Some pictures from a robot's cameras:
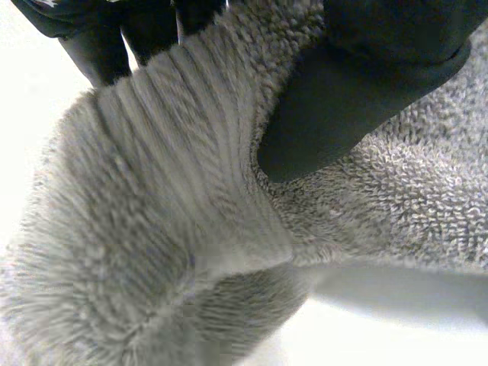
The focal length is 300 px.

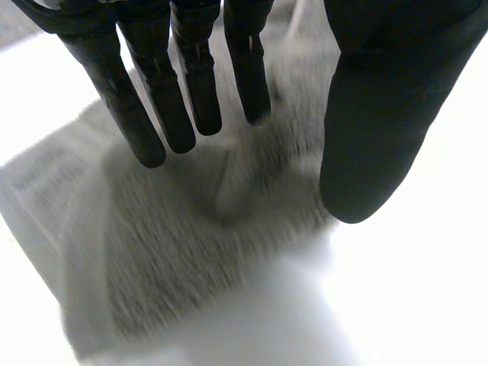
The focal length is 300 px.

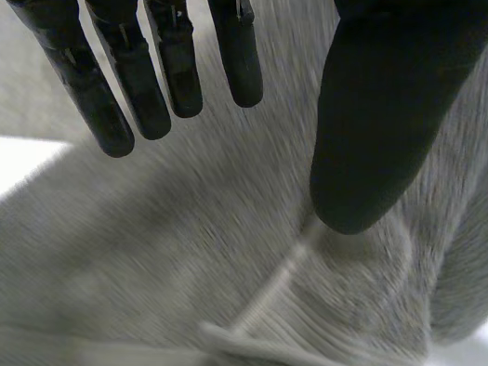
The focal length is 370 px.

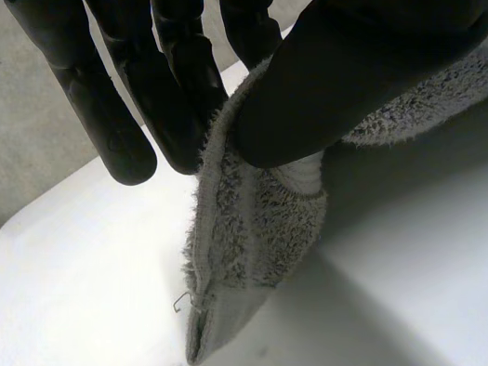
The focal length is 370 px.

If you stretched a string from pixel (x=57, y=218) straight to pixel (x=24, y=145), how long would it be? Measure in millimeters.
About 213 millimeters apart.

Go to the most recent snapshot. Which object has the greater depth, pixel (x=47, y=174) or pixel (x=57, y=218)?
Pixel (x=47, y=174), I'd say.

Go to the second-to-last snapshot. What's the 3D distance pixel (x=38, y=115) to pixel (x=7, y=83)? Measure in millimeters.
The distance is about 62 millimeters.

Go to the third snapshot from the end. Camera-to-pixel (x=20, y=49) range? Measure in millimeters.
541 millimeters.

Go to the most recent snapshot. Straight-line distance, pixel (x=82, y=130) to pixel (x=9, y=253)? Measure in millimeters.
Estimated: 257 millimeters.

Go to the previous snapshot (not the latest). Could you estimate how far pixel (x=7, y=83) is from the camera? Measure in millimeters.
534 millimeters.

